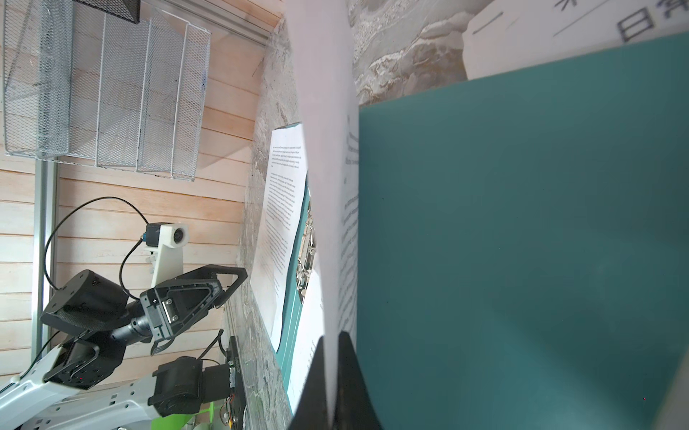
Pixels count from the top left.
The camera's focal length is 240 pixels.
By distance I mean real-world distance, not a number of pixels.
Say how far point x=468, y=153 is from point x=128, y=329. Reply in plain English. Best guess: 448 millimetres.
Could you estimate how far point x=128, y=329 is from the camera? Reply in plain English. 335 millimetres, roughly.
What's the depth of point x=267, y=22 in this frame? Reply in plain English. The camera is 624 millimetres from point x=267, y=22.
